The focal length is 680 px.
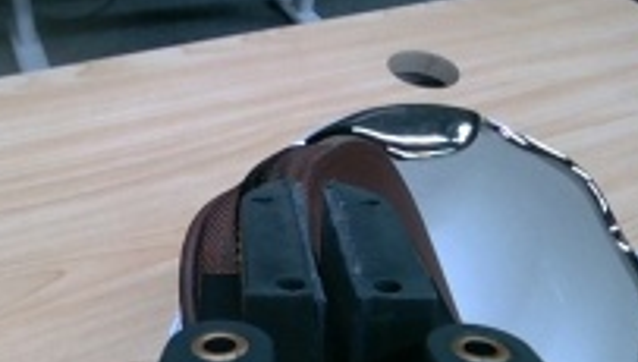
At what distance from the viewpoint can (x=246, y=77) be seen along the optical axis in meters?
0.451

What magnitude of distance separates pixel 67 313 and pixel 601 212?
0.211m

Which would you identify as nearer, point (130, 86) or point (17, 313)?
point (17, 313)

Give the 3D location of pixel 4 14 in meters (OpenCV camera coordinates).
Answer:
(-0.855, -0.454, 1.782)

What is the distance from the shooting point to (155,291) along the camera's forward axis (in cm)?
30.0

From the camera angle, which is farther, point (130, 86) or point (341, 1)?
point (341, 1)

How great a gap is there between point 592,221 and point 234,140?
0.215 m

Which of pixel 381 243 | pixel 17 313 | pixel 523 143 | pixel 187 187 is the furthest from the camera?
pixel 187 187

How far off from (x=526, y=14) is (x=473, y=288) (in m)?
0.372

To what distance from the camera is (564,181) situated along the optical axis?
0.237 meters

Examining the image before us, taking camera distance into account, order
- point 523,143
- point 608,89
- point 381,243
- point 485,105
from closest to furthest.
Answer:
point 381,243
point 523,143
point 485,105
point 608,89

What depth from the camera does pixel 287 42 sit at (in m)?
0.493

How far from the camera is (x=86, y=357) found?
0.879ft

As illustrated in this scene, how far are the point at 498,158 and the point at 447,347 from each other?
0.584 ft

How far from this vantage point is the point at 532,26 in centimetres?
56.2

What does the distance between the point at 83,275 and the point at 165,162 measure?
0.091m

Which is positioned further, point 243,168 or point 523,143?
point 243,168

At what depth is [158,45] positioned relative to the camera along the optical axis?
5.768 ft

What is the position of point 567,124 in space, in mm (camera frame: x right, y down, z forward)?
(156, -36, 455)

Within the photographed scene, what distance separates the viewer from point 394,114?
0.215 meters

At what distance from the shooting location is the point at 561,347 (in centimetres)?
24.2

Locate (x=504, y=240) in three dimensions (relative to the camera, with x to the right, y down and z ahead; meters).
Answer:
(0.067, 0.022, 0.259)

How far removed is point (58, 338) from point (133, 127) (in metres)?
0.153
